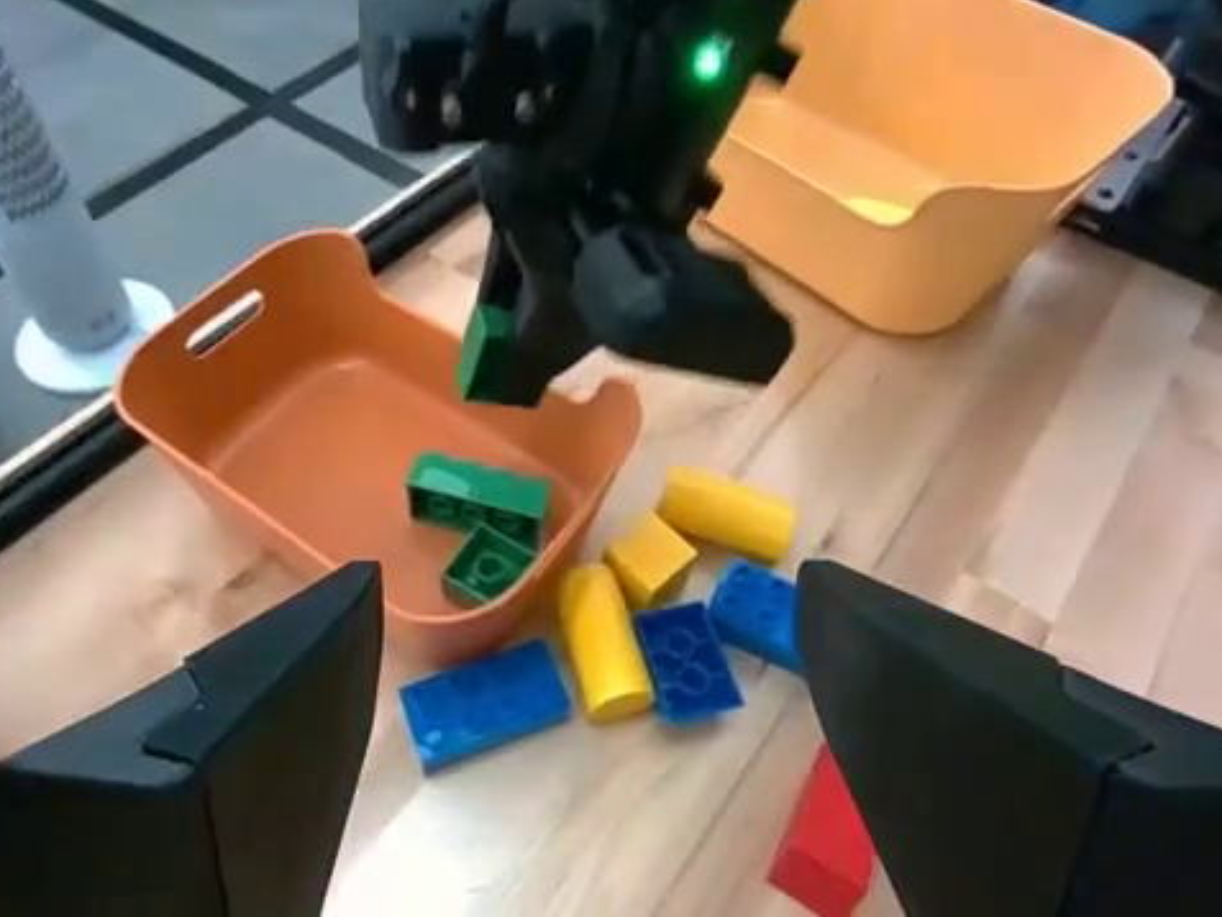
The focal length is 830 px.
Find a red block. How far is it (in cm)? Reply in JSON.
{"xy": [823, 856], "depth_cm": 29.9}
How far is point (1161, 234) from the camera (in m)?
0.52
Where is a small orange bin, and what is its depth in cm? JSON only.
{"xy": [293, 416], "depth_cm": 44.1}
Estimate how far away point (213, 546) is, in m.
0.40
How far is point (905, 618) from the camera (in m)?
0.09
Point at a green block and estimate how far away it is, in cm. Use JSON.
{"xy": [464, 493], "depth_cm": 37.7}
